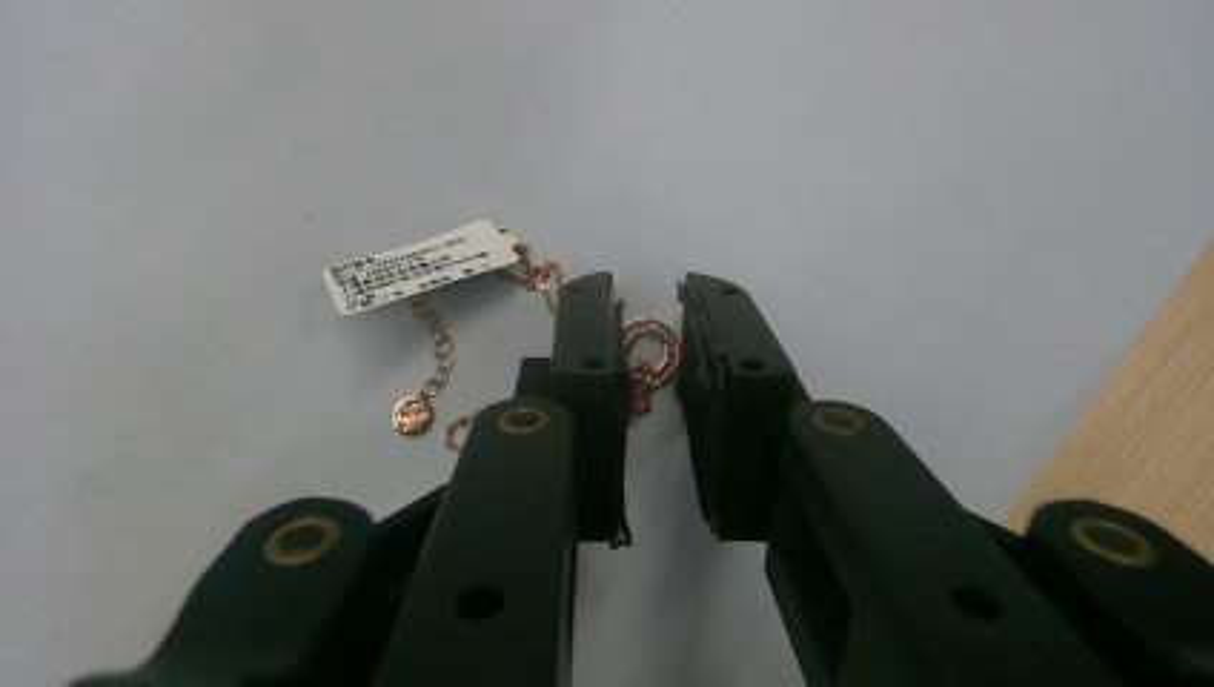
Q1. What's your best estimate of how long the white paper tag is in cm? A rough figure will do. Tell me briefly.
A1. 3 cm.

